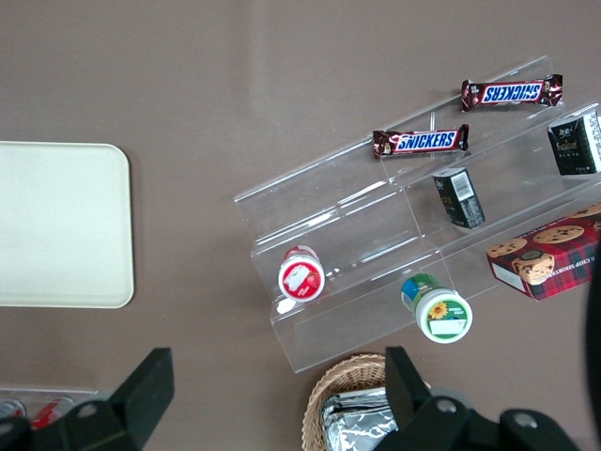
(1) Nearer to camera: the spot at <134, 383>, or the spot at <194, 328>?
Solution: spot at <134, 383>
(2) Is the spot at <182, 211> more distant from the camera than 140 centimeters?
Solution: No
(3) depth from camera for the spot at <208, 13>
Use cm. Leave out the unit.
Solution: 54.1
